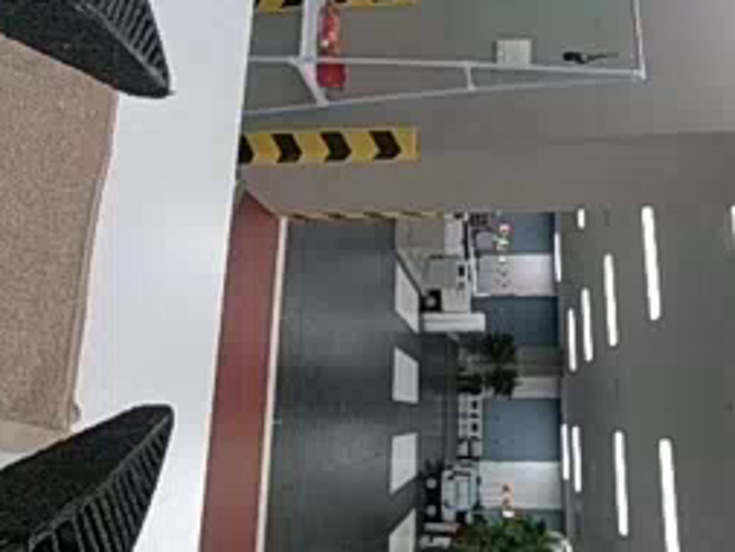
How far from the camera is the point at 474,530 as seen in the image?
870.1 cm

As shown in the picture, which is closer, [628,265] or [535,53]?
[535,53]

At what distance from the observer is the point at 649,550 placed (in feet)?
21.161

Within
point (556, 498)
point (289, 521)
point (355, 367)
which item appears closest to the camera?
point (289, 521)

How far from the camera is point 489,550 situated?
326.24 inches

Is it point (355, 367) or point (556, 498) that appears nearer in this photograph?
point (355, 367)

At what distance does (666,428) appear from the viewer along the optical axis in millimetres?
5858

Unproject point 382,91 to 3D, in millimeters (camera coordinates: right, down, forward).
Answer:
(59, -693, 2339)

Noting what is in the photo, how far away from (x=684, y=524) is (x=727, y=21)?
15.127 feet

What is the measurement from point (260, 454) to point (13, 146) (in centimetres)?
279.7

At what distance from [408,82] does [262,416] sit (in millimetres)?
1692

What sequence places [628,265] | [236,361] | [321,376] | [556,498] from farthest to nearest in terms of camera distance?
[556,498] > [628,265] > [321,376] > [236,361]

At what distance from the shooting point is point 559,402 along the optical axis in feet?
40.020

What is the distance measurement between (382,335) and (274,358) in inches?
113.19

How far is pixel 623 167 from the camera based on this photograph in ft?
7.768

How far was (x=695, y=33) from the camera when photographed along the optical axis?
2131mm

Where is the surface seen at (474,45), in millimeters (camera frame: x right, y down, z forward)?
(406, -869, 2306)

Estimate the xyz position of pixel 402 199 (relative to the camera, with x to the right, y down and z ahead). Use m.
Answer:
(0.162, -0.346, 2.810)

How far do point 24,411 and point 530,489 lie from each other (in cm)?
1278.6

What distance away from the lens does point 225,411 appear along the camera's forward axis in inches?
105.50

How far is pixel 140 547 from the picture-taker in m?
0.522

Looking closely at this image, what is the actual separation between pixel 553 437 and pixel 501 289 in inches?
120.18

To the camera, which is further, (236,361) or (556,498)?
(556,498)
